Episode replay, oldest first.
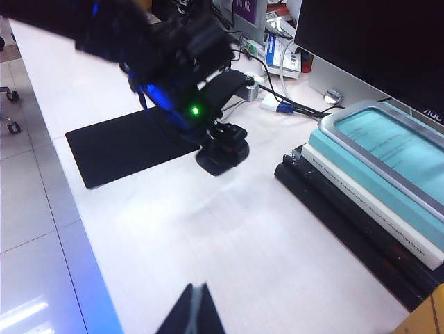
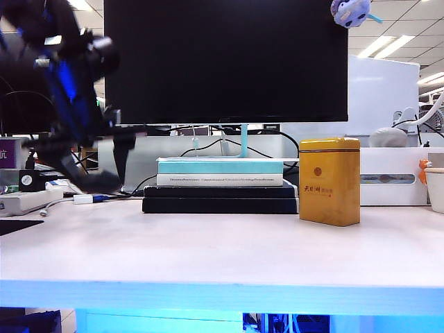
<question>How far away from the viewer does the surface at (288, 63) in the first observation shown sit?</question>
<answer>829 millimetres</answer>
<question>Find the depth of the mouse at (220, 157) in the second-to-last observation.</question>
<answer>442 millimetres</answer>
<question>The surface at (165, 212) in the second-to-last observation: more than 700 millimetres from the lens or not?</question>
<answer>nope</answer>
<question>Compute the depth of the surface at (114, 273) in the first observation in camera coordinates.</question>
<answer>437 millimetres</answer>
